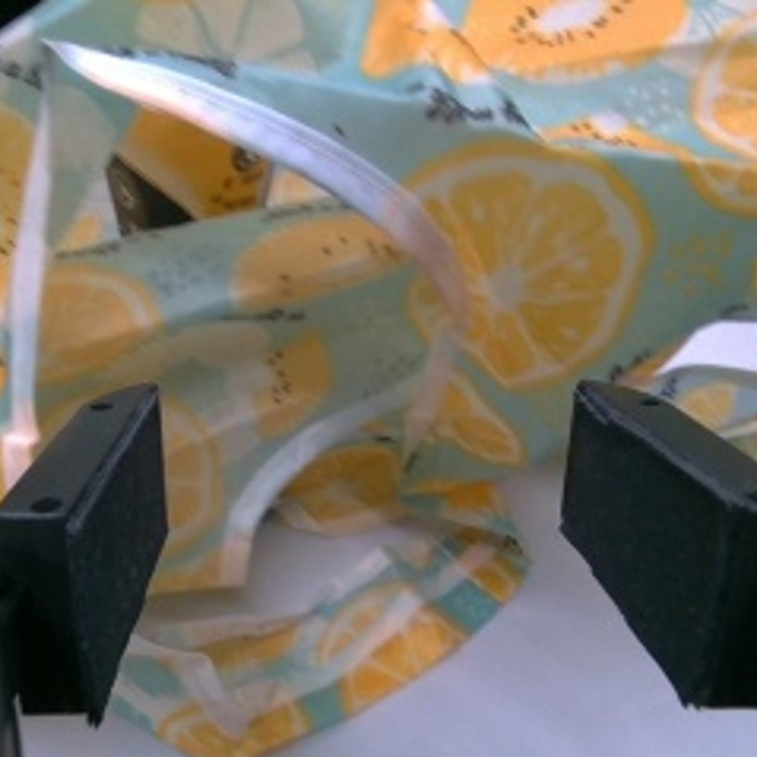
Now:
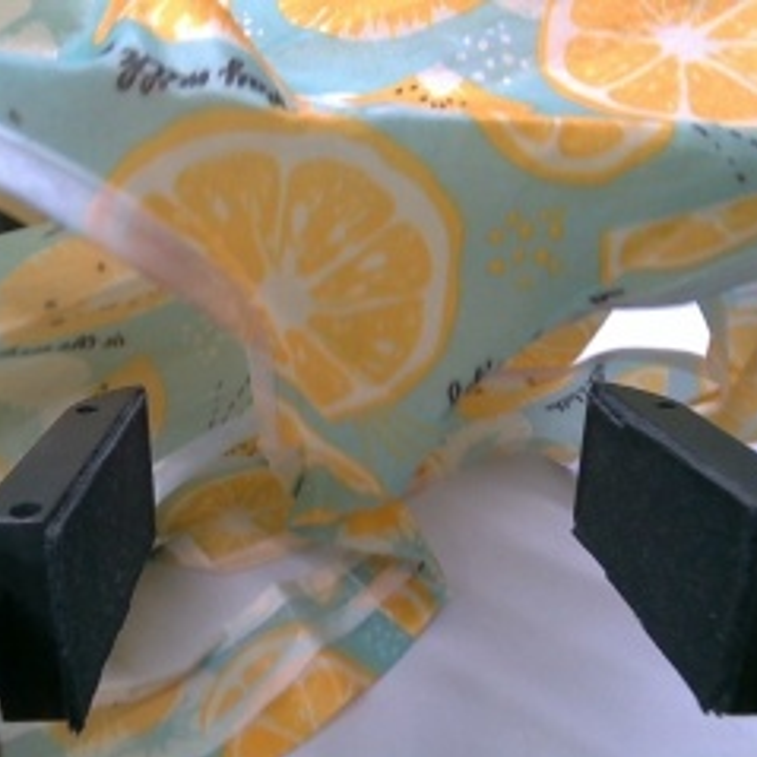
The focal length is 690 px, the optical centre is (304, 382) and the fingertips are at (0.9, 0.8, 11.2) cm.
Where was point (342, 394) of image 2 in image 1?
[524, 369]
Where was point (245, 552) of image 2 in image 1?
[348, 520]
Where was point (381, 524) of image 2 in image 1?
[478, 501]
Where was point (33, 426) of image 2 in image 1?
[217, 385]
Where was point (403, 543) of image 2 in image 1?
[496, 519]
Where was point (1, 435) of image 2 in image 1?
[192, 390]
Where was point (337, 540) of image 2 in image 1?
[438, 511]
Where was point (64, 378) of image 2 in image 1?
[249, 344]
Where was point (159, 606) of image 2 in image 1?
[276, 560]
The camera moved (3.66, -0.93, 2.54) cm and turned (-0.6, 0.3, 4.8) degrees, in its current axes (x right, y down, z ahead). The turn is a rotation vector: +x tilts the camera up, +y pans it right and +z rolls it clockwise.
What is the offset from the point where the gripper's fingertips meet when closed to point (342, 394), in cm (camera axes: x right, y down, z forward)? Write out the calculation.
Same point in image 1: (524, 369)
Lens distortion: small
Without the rotation = (524, 369) rotated by (0.6, -0.3, -4.8) degrees = (518, 344)
Parallax in x = 518 - 342 = 176 px
Pixels from centre = 518 - 304 = 214 px
Depth = (focal length × move right - pixels from centre × move ahead) / parallax = (690 × 3.66 - 214 × 2.54) / 176 = (2525.4 - 543.56) / 176 = 1981.84 / 176 = 11.3 cm
Right of the camera = (x - centre x) × depth / focal length = (342 - 304) × 11.3 / 690 = 0.6 cm
Down from the camera = (y - centre y) × depth / focal length = (394 - 382) × 11.3 / 690 = 0.2 cm
Offset = (right, down, depth) - fingertips = (0.6, 0.2, 11.3) - (0.9, 0.8, 11.2) = (-0.3, -0.6, 0.1) cm
Between the fingers? yes
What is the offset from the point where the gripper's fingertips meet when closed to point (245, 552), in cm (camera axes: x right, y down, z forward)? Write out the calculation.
Same point in image 1: (348, 520)
Lens distortion: small
Without the rotation = (348, 520) rotated by (0.6, -0.3, -4.8) degrees = (355, 508)
Parallax in x = 355 - 245 = 110 px
Pixels from centre = 355 - 304 = 51 px
Depth = (focal length × move right - pixels from centre × move ahead) / parallax = (690 × 3.66 - 51 × 2.54) / 110 = (2525.4 - 129.54) / 110 = 2395.86 / 110 = 21.8 cm
Right of the camera = (x - centre x) × depth / focal length = (245 - 304) × 21.8 / 690 = -1.9 cm
Down from the camera = (y - centre y) × depth / focal length = (552 - 382) × 21.8 / 690 = 5.4 cm
Offset = (right, down, depth) - fingertips = (-1.9, 5.4, 21.8) - (0.9, 0.8, 11.2) = (-2.8, 4.6, 10.6) cm
Between the fingers? no
